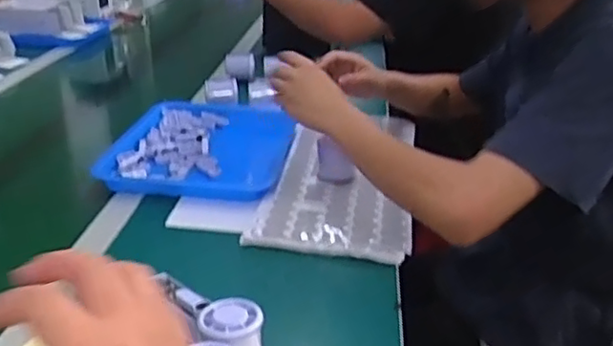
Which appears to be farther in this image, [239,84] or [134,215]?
[239,84]

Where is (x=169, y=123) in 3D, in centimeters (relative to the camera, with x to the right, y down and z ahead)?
(-23.3, -8.4, 109.7)

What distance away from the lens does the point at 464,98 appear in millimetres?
1137

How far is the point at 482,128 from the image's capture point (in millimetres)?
1164

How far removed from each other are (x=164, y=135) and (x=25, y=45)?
697 millimetres

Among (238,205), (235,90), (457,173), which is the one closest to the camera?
(457,173)

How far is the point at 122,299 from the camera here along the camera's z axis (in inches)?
11.93

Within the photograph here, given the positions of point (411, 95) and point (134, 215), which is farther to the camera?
point (411, 95)

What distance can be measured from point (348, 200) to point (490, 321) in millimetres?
252

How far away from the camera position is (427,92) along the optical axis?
1159mm

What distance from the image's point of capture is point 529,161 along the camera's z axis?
0.726 metres

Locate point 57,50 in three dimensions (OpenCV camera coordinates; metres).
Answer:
(-0.628, -0.310, 1.627)

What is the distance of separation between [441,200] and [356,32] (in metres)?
0.764

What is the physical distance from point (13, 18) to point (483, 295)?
1.380m

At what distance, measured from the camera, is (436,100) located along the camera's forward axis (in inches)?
45.77

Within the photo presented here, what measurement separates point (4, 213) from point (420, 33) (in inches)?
44.05

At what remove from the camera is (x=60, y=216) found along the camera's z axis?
5.661 ft

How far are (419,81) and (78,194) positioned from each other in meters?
1.043

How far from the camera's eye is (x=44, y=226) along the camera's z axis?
1.699m

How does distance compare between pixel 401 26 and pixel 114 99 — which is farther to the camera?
pixel 114 99

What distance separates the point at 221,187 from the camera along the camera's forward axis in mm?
902

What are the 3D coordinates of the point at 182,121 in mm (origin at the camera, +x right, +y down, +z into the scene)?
(-213, -88, 1113)

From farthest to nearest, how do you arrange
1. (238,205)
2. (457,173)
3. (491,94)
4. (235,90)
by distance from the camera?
(235,90) > (491,94) > (238,205) > (457,173)
